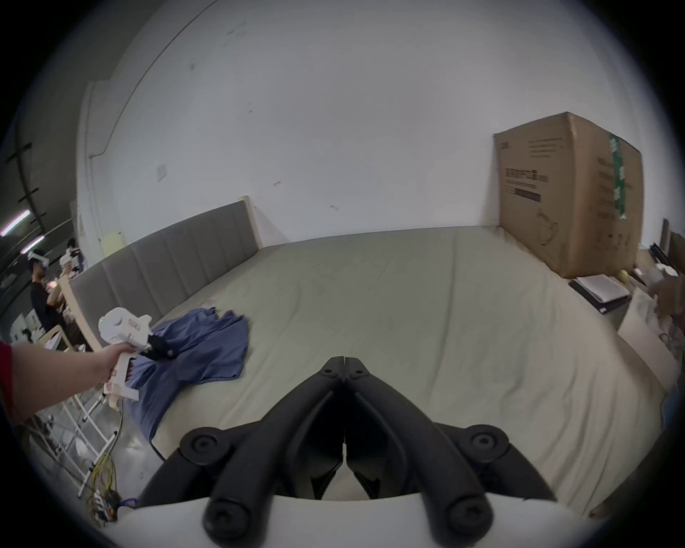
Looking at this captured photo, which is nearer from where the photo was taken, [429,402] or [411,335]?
[429,402]

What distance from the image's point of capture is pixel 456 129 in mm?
734

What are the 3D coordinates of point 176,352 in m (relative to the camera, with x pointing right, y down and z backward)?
(-0.457, 0.216, -0.411)

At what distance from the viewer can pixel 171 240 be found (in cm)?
71.5

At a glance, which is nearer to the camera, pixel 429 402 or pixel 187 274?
pixel 429 402

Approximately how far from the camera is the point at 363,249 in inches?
34.33

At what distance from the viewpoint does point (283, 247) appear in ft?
3.908

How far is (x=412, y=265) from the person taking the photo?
635mm

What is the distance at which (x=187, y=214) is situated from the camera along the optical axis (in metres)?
1.459

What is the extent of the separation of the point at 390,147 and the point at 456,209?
467 mm

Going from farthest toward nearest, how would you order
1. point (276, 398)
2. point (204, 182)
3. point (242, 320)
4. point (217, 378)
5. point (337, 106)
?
1. point (204, 182)
2. point (337, 106)
3. point (242, 320)
4. point (217, 378)
5. point (276, 398)

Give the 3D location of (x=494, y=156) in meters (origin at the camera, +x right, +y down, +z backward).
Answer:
(0.777, -0.604, -0.727)

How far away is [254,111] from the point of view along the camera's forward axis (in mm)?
936

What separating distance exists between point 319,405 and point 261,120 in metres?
1.435

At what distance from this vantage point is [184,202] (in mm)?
1414

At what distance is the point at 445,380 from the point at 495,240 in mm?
721

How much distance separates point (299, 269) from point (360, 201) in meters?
0.536

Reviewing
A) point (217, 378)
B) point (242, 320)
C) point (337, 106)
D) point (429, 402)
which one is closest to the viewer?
point (429, 402)

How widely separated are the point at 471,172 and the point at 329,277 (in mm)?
889

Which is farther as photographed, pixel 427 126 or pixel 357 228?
pixel 357 228

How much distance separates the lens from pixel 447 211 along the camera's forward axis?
0.947m

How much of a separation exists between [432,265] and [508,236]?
1.651ft

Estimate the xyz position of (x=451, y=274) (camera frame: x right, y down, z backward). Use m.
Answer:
(0.320, -0.001, -0.538)
